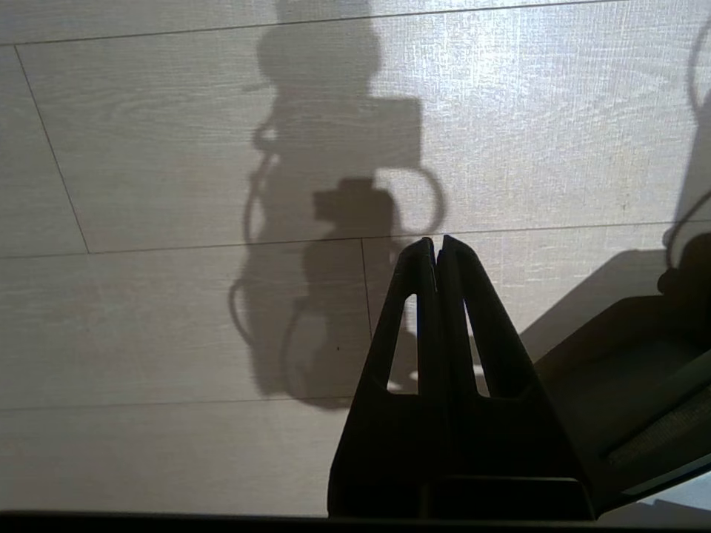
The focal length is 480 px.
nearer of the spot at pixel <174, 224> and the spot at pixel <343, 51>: The spot at pixel <343, 51>.
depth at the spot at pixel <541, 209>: 45 cm.
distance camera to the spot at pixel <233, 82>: 43 cm.
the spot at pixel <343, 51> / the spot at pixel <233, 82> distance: 10 cm.
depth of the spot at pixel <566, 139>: 42 cm.
